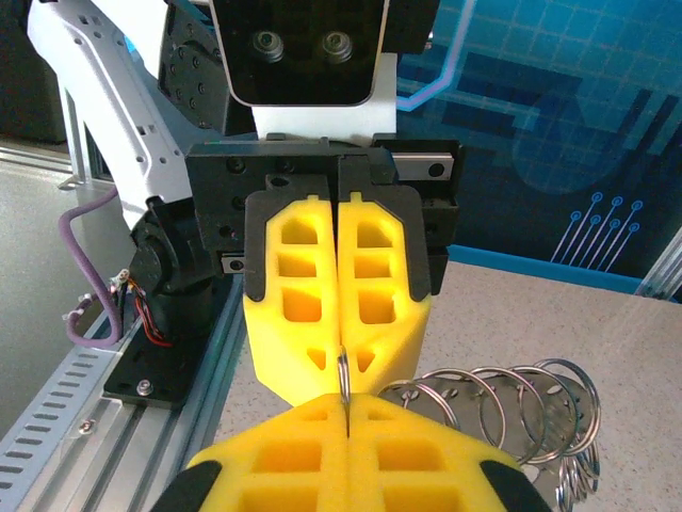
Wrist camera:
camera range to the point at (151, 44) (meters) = 0.257
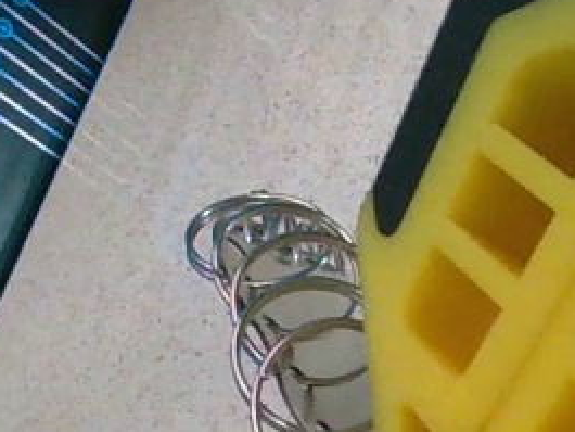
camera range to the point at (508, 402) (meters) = 0.078
